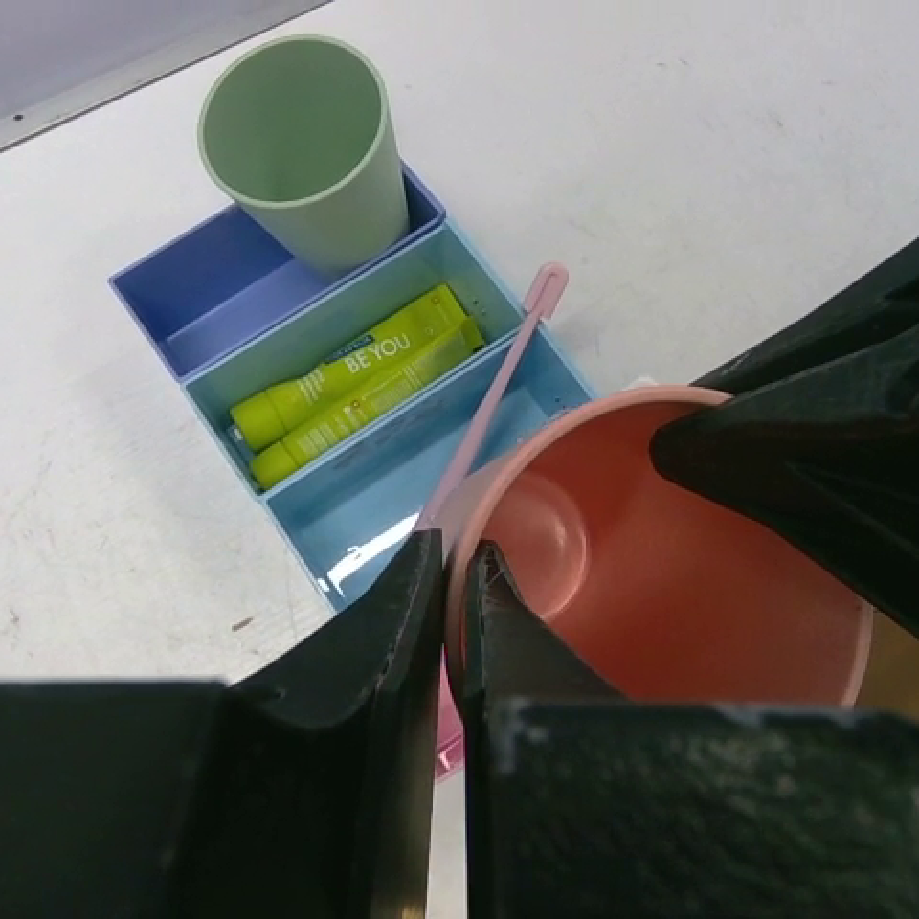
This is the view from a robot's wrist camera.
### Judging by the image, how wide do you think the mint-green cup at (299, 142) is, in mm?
Approx. 86 mm.

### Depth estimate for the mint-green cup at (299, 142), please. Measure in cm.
Approx. 39.1 cm.

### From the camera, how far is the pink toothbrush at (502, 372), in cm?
Approx. 38.8 cm.

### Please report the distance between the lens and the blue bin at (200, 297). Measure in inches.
Approx. 17.5 in.

